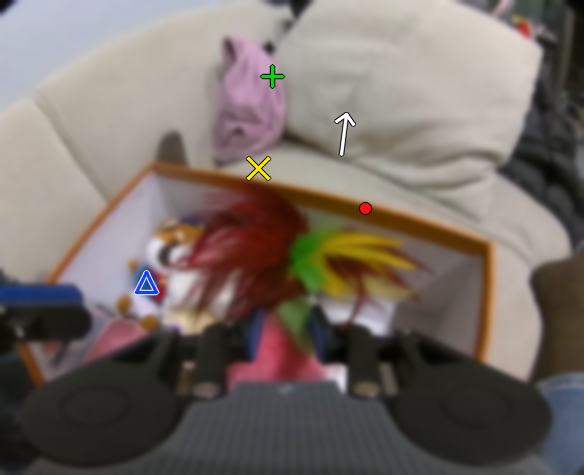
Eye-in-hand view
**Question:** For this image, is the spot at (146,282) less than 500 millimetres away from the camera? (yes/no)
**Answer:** Yes.

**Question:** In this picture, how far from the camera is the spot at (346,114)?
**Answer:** 307 millimetres.

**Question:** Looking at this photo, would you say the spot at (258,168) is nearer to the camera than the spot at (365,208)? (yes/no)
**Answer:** No.

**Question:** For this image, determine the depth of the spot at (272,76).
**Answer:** 346 millimetres.

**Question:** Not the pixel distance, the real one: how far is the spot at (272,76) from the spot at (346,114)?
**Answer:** 136 millimetres.

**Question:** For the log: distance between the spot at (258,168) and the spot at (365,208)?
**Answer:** 246 millimetres.

